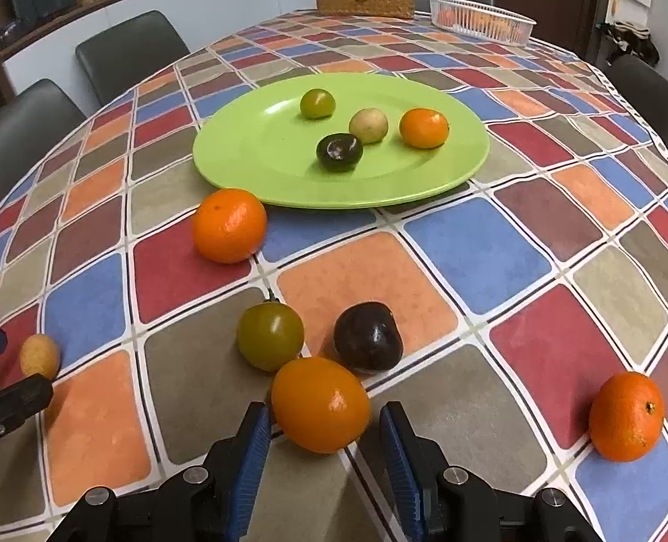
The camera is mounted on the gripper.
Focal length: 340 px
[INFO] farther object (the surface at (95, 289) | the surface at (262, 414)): surface at (95, 289)
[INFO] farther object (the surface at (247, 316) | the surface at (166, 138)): surface at (166, 138)
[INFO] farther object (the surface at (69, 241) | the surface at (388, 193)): surface at (69, 241)
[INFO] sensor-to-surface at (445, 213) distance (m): 0.200
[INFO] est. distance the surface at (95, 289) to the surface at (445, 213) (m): 0.223
